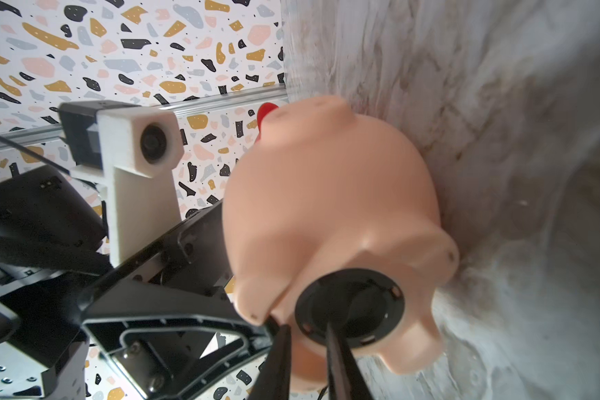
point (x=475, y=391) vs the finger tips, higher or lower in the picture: lower
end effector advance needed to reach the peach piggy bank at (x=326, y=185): 0.010 m
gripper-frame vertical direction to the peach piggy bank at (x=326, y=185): up
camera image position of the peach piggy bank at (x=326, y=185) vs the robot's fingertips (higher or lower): higher
